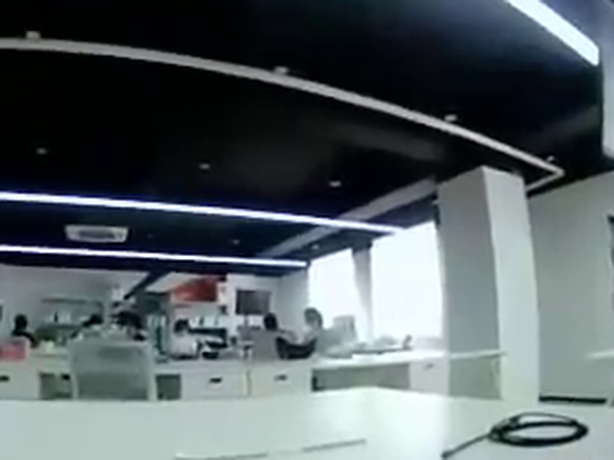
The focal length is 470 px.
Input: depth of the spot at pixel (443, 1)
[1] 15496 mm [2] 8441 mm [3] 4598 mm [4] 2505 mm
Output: [4] 2505 mm
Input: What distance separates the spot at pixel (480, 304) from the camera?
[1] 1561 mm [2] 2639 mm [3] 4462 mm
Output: [3] 4462 mm
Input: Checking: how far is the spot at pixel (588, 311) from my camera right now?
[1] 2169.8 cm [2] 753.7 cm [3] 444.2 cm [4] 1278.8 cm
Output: [3] 444.2 cm
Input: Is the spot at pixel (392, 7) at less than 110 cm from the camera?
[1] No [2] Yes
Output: [1] No
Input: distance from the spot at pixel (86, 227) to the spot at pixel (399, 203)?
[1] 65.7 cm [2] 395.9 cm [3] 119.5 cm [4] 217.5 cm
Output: [2] 395.9 cm
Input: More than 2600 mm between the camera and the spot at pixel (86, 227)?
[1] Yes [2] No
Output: [1] Yes
